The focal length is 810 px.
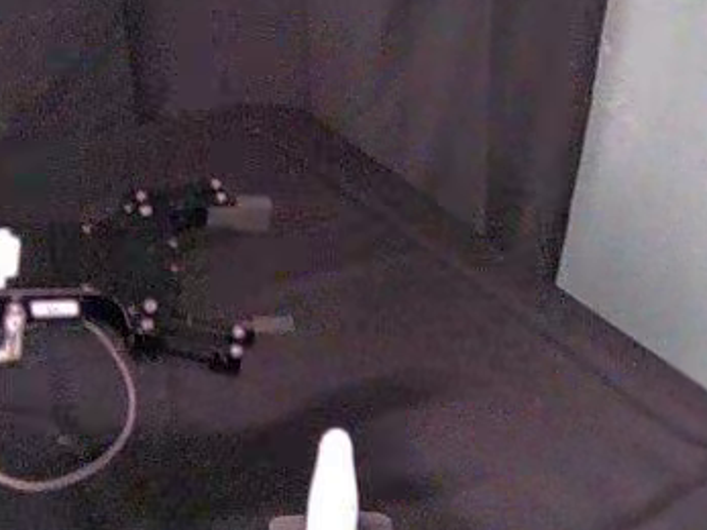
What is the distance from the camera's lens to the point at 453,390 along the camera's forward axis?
1.624ft

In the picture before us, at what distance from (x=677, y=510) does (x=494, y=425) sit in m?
0.101

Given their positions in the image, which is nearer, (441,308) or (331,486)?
(331,486)

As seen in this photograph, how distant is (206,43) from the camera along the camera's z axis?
778mm

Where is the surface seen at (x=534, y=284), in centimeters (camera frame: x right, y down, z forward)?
(12.8, 1.3, 58.8)

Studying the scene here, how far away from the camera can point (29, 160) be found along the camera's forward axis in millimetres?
729

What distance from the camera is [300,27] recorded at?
2.640 ft

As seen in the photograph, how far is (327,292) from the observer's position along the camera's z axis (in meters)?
0.572

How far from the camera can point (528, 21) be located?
82.2 centimetres

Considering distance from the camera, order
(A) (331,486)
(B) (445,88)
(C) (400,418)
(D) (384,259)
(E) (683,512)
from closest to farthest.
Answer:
(A) (331,486) → (E) (683,512) → (C) (400,418) → (D) (384,259) → (B) (445,88)

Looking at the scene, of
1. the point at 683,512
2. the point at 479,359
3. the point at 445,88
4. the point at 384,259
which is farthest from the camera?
the point at 445,88

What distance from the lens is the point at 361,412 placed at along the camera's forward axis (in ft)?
1.554

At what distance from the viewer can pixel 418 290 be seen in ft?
1.893

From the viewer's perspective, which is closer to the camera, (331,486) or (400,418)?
(331,486)

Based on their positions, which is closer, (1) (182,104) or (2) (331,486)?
(2) (331,486)

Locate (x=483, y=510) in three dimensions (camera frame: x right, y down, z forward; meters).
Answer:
(0.066, 0.125, 0.422)

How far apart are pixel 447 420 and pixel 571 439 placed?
69 mm

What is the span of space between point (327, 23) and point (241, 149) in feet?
0.538

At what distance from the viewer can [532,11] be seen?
2.679ft

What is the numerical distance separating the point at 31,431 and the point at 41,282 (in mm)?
118

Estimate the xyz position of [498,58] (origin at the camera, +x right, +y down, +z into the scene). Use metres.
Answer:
(0.150, -0.218, 0.854)

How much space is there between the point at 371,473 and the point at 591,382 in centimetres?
15.7

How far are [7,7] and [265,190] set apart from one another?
0.278m
